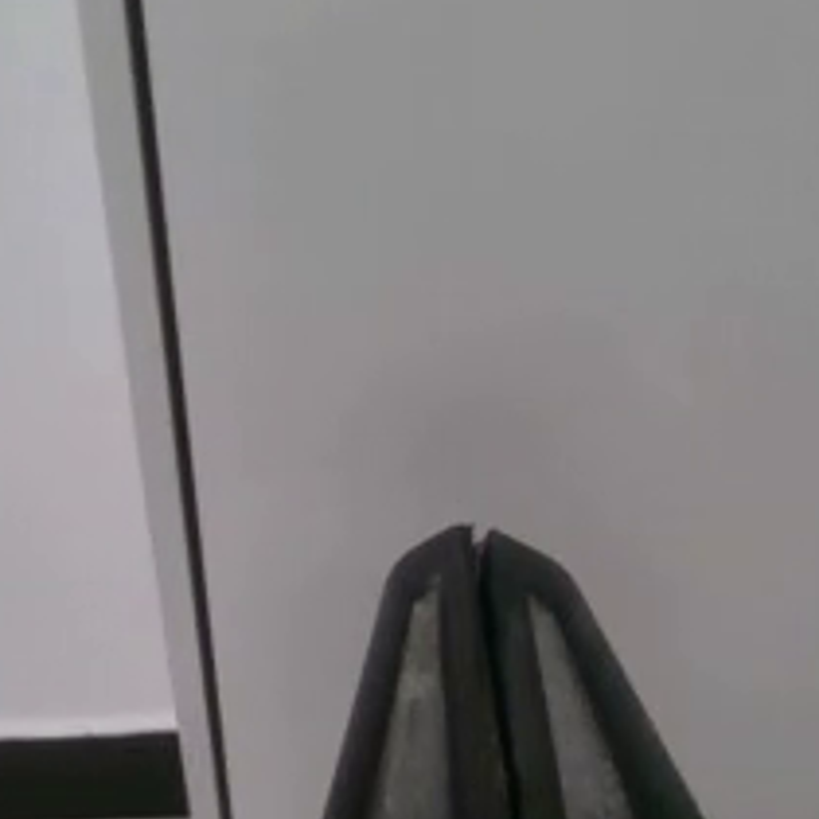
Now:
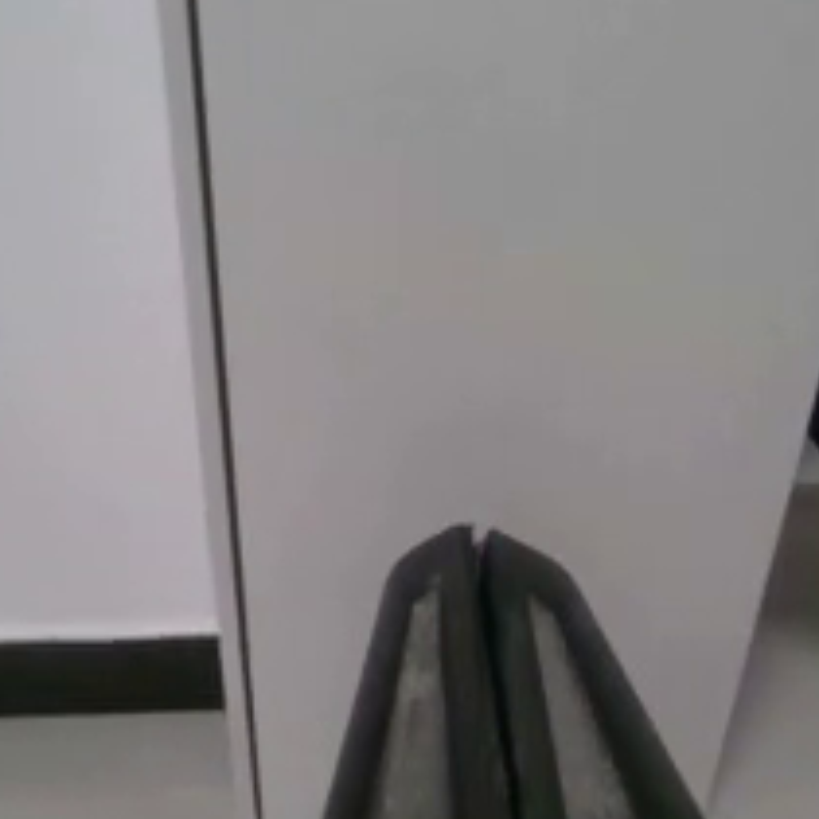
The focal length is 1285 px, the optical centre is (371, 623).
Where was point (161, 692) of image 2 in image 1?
[126, 798]
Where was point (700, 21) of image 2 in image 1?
out of view
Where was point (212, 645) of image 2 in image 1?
[174, 738]
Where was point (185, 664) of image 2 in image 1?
[152, 766]
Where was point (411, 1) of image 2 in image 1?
out of view
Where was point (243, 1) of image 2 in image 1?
out of view
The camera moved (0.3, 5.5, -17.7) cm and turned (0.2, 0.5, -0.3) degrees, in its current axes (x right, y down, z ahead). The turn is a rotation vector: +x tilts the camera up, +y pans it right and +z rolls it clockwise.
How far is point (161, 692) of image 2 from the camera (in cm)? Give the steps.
Match in image 1: (126, 798)
Lens distortion: small
Without the rotation = (126, 798) rotated by (-0.2, -0.5, 0.3) degrees = (113, 802)
Disparity in y = 802 - 692 = 110 px
Pixels from centre = 802 - 623 = 179 px
Depth = (focal length × move down - pixels from centre × move ahead) / disparity = (1285 × 5.5 - 179 × (-17.7)) / 110 = (7067.5 - (-3168.3)) / 110 = 10235.8 / 110 = 93.1 cm
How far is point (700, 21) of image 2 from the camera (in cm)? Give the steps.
Match in image 1: out of view, so can't triangulate
Depth by eye ≈ 40.9 cm
